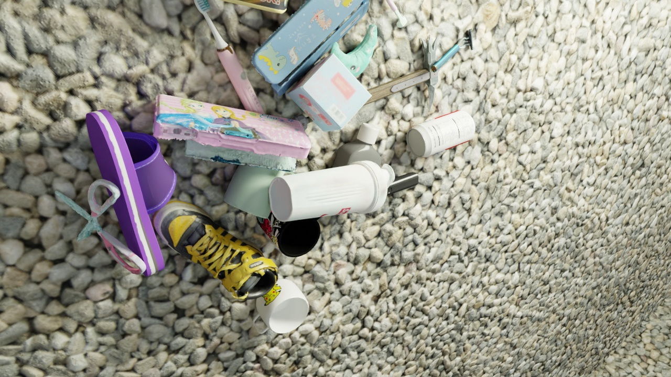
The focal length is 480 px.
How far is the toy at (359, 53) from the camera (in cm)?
82.0
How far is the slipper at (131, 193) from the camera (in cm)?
70.6
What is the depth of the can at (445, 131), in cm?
99.2
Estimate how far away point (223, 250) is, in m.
0.77
